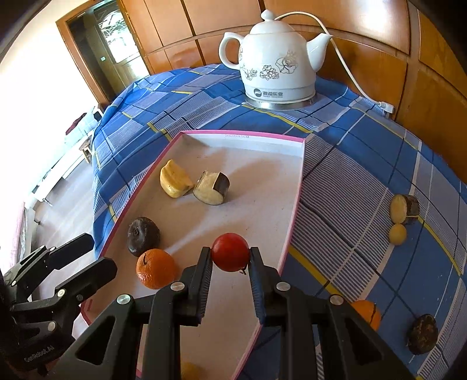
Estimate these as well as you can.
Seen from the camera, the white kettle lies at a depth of twenty-one centimetres.
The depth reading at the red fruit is eleven centimetres.
